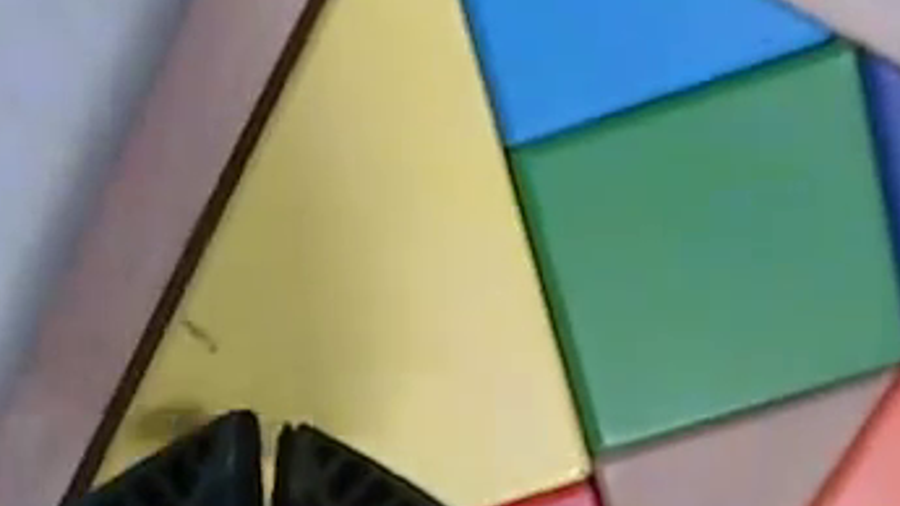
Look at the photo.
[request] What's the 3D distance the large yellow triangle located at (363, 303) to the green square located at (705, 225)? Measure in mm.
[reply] 36 mm
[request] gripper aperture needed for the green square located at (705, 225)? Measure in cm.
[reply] 3 cm
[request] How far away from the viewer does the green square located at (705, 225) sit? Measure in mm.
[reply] 121 mm
